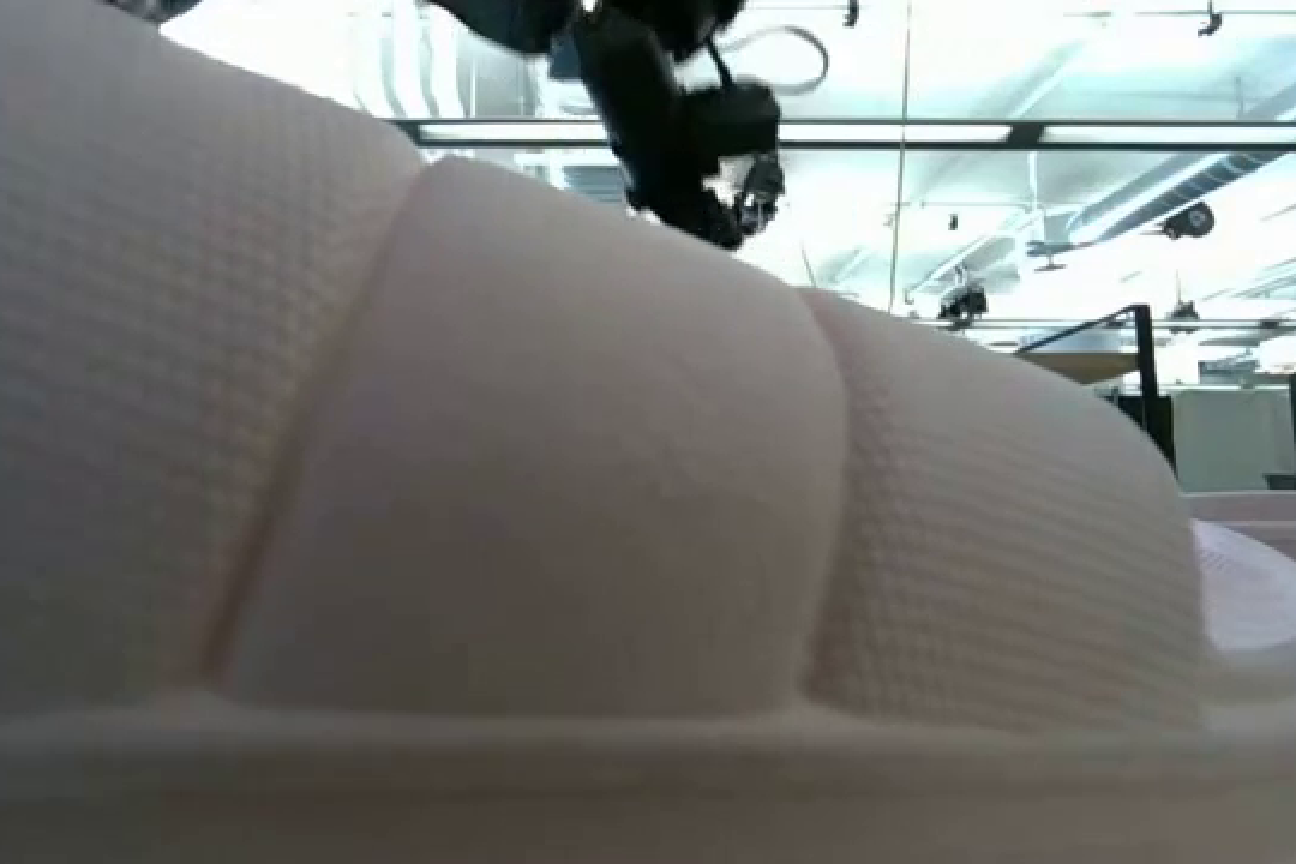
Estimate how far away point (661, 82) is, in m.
0.502
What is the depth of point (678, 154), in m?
0.536
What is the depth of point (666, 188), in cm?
55.3
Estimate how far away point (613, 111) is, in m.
0.509
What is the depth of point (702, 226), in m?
0.511
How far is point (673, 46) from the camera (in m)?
0.536
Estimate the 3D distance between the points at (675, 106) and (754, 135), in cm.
6.2
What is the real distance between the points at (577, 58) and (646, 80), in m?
0.050
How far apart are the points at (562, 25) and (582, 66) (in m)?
0.094
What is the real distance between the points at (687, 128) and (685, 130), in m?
0.004
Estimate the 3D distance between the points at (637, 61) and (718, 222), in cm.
11.0
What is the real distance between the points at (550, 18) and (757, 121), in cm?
15.3
